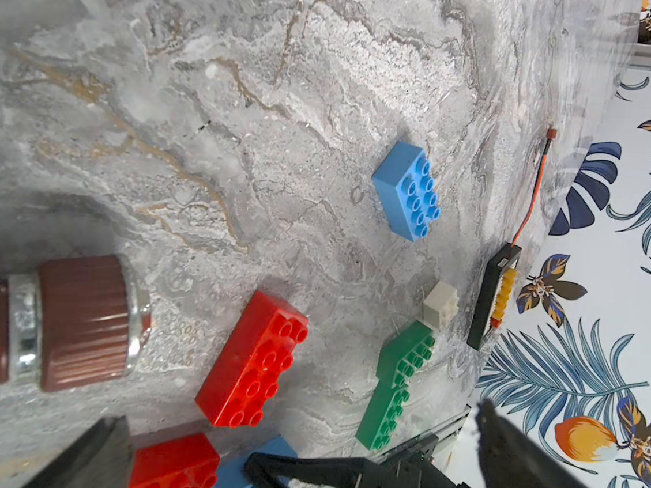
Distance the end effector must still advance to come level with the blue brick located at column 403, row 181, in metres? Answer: 0.160 metres
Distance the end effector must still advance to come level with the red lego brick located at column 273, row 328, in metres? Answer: 0.092 metres
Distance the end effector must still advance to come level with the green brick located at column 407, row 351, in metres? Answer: 0.205 metres
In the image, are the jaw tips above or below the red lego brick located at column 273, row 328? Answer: below
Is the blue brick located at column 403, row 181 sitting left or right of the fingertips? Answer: right
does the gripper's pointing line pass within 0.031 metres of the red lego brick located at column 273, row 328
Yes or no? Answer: no
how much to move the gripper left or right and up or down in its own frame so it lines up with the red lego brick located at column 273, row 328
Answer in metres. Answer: 0.016 metres to the left / 0.047 metres down
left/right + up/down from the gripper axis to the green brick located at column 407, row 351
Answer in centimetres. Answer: 9.5 centimetres to the right / 17.2 centimetres down
